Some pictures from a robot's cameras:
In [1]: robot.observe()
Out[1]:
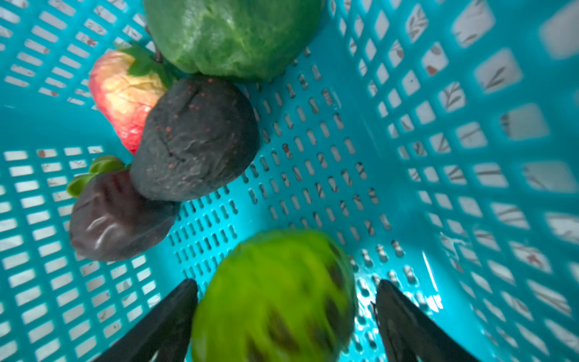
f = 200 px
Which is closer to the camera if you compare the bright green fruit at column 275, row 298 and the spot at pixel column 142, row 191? The bright green fruit at column 275, row 298
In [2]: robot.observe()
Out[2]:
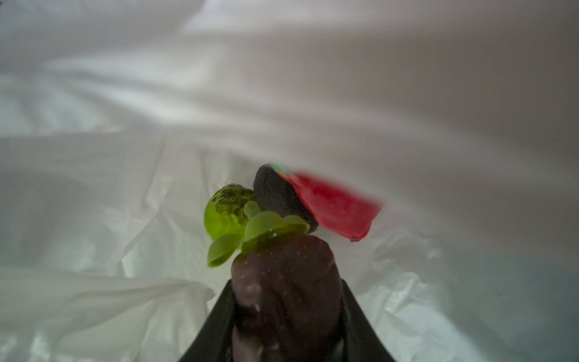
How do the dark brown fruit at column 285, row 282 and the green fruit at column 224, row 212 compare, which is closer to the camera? The dark brown fruit
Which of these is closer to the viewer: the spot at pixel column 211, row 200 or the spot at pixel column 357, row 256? The spot at pixel column 357, row 256
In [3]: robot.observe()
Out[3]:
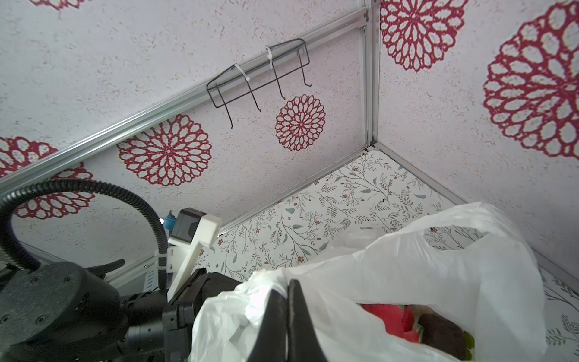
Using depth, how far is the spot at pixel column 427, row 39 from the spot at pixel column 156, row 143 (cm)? 65.2 cm
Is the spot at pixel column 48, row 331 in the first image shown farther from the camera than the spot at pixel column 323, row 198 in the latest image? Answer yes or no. No
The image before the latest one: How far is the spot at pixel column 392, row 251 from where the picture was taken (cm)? 17.7 cm
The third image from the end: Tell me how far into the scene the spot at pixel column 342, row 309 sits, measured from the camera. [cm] 7.8 cm
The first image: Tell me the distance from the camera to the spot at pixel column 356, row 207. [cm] 12.2 cm
